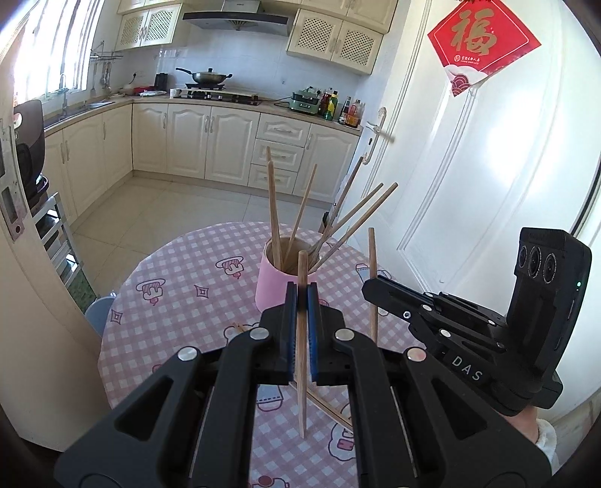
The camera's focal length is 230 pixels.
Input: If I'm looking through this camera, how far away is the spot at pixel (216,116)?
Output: 157.3 cm
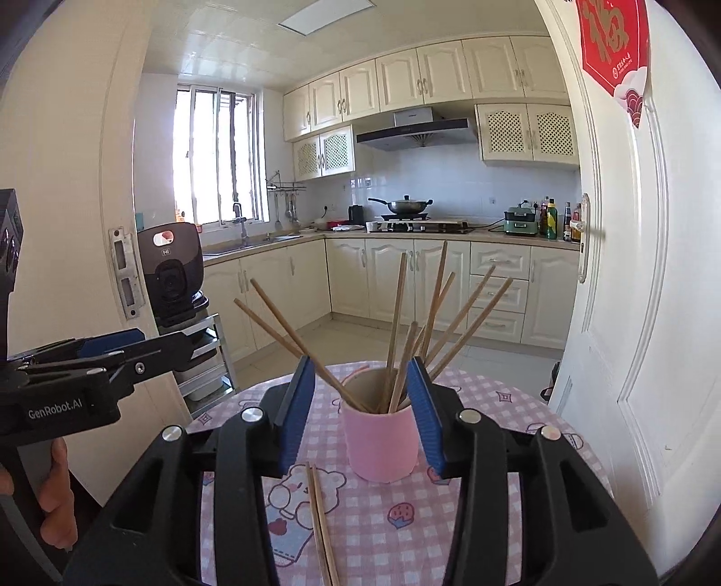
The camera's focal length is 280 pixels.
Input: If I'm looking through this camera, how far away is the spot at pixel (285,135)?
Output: 240.4 cm
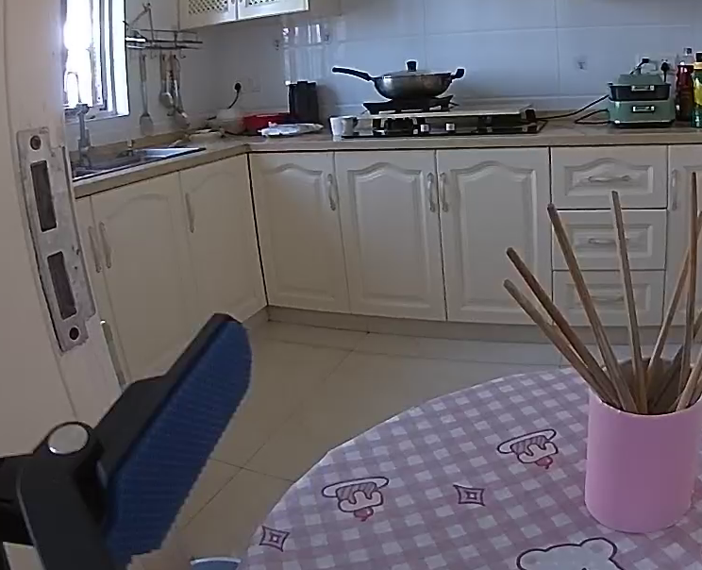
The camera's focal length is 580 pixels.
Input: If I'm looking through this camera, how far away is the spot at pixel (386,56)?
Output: 244.0 cm
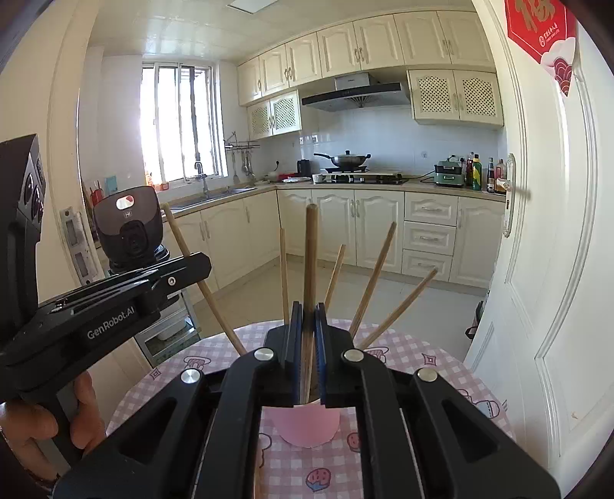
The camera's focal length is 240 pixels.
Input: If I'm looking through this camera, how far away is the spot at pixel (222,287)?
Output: 183.0 cm
